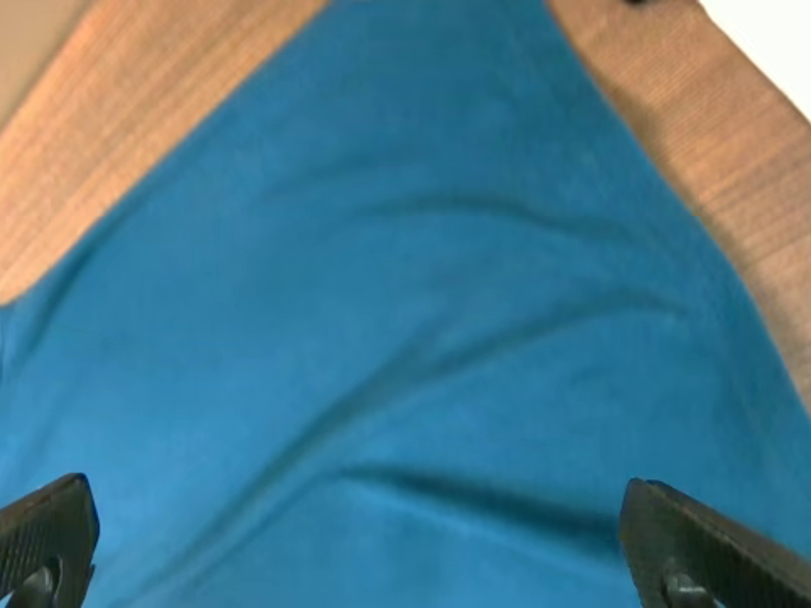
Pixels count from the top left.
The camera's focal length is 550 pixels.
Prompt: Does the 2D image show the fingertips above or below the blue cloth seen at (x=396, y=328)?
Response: below

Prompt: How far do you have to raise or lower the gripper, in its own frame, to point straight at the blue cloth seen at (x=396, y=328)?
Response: down: 79 mm

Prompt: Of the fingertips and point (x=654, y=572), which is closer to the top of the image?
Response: the fingertips

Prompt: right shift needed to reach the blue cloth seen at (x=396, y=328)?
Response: yes

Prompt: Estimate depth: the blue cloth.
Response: 328 mm

